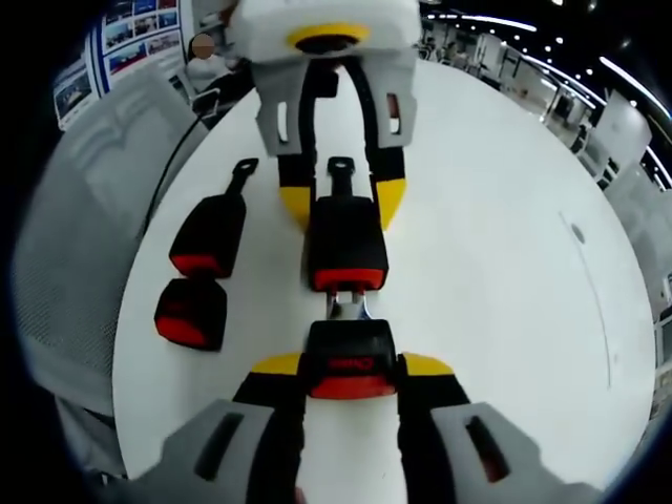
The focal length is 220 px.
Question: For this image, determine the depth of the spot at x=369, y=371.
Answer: 10.3 centimeters

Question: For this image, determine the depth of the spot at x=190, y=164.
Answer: 23.7 centimeters

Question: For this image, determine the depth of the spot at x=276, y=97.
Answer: 9.6 centimeters

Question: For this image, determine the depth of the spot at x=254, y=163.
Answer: 22.4 centimeters

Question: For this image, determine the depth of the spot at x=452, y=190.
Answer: 21.9 centimeters

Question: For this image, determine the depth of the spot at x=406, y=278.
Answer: 16.2 centimeters

